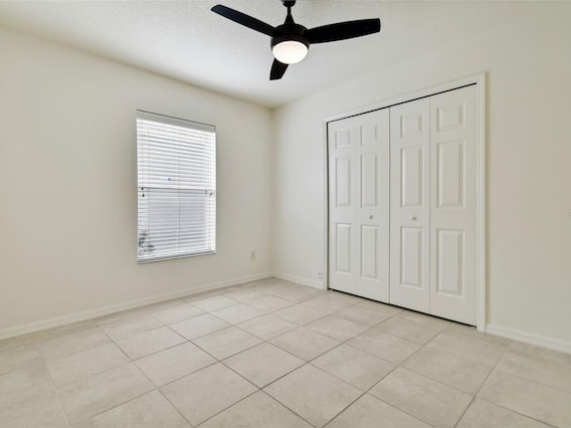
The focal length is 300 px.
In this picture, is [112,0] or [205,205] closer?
[112,0]

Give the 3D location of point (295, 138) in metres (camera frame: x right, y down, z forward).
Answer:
(0.14, -1.10, 4.40)

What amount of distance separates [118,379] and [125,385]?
105 mm

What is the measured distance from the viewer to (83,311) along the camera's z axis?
9.74 ft

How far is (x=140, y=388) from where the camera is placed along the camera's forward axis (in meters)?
1.89

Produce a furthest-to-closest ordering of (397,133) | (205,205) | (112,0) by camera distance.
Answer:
(205,205), (397,133), (112,0)

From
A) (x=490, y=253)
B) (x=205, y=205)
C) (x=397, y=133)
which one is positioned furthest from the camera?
(x=205, y=205)

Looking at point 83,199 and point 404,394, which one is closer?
point 404,394

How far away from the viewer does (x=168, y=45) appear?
2825mm

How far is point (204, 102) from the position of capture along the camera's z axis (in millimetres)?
3917

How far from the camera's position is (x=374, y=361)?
7.28 ft

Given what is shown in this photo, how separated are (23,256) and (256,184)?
9.16 feet

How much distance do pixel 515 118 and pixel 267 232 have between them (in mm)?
3258

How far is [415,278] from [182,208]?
2788mm

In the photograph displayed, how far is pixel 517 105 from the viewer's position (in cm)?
253

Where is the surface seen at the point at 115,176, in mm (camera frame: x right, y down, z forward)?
(-1788, -395, 3165)

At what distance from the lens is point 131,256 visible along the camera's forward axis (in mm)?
3299

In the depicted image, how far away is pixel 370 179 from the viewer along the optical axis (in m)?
3.54

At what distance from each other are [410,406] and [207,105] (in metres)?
3.76

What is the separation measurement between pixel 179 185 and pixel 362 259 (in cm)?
240

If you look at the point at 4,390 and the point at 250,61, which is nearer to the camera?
the point at 4,390

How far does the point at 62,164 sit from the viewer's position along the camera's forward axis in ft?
9.30

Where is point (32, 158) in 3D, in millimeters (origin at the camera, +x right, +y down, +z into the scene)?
(-2248, -496, 2676)
